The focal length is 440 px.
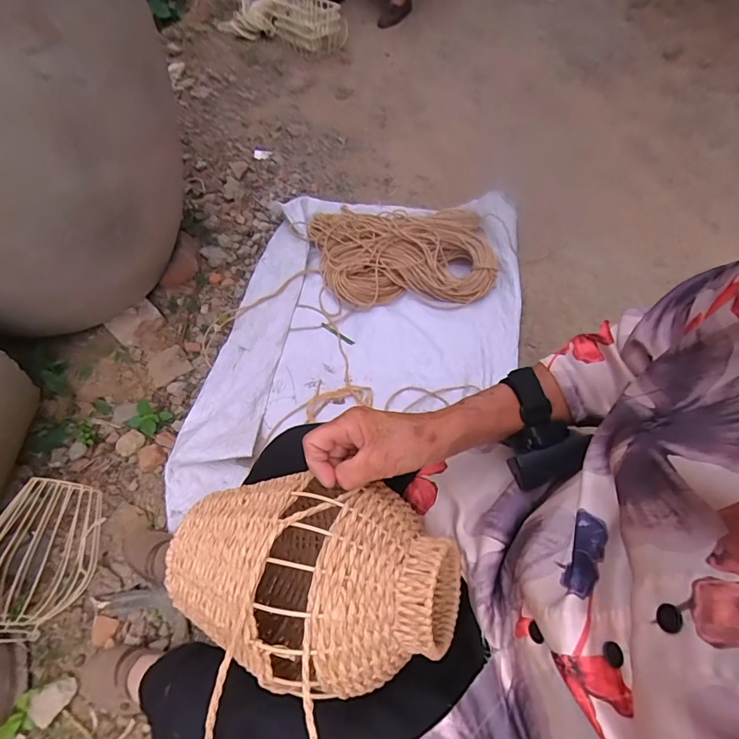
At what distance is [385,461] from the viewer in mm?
353

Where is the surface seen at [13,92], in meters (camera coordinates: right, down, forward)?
(-0.501, -0.391, 0.621)

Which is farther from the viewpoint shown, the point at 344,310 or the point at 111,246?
the point at 344,310

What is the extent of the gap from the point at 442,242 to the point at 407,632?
104.6 centimetres

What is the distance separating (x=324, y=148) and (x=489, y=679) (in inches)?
68.04

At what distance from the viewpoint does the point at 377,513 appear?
35.3 centimetres

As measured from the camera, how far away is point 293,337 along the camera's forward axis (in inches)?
45.01

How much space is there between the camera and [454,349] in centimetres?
107.8

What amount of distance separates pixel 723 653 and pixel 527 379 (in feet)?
0.785

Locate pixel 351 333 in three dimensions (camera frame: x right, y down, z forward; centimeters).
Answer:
(-4.7, -9.2, 114.4)

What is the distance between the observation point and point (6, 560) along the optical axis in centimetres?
84.2

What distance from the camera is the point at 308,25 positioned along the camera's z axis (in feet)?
7.493

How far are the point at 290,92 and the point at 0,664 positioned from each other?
217.6 centimetres

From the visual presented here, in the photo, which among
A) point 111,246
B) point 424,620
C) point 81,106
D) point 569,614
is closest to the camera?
point 569,614

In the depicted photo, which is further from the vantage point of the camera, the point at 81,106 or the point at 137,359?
the point at 137,359

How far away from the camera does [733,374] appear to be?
0.820 ft

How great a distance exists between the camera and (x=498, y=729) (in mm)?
297

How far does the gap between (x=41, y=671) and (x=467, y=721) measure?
823 mm

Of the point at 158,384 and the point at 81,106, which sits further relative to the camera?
the point at 158,384

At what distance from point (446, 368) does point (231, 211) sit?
2.942ft

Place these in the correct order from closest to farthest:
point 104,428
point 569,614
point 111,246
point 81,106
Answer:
point 569,614 → point 81,106 → point 111,246 → point 104,428

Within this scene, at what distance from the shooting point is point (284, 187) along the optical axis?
153.0 centimetres

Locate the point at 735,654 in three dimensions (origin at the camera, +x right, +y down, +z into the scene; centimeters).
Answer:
(14.7, 11.5, 17.7)
